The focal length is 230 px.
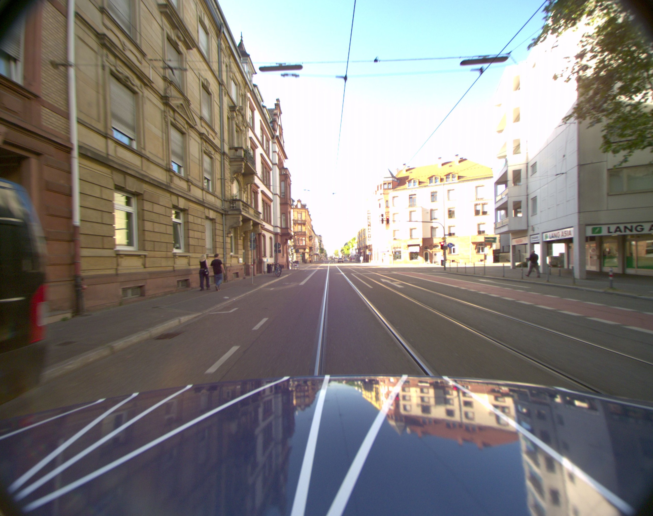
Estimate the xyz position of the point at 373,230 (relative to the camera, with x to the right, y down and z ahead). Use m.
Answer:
(11.56, -7.54, 57.39)

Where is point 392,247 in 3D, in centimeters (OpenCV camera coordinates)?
(1374, -270, 4895)

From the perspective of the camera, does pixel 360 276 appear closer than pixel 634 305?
No

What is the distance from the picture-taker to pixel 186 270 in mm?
10990

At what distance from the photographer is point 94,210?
6.76m

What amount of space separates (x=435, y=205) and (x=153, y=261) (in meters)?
47.3

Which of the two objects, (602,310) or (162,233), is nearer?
(602,310)

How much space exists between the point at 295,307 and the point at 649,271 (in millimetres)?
21899

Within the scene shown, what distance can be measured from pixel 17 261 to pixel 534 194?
87.9 ft

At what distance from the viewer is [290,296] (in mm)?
10350

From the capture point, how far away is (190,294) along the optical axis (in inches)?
416

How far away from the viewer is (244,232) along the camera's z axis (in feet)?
56.5

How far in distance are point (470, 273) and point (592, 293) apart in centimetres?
1108

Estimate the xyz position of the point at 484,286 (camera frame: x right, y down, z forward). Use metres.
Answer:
(8.44, 1.41, 12.32)

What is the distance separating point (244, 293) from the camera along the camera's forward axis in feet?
37.8

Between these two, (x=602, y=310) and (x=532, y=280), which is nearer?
(x=602, y=310)

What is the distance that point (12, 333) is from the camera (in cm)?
214

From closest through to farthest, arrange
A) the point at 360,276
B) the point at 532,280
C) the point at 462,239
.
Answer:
the point at 532,280
the point at 360,276
the point at 462,239

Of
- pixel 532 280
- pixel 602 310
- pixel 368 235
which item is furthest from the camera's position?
pixel 368 235

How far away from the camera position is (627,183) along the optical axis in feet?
42.0

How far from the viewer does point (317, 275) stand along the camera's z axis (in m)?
22.0

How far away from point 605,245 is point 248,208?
1088 inches

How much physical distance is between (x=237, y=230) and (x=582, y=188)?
21.8 meters
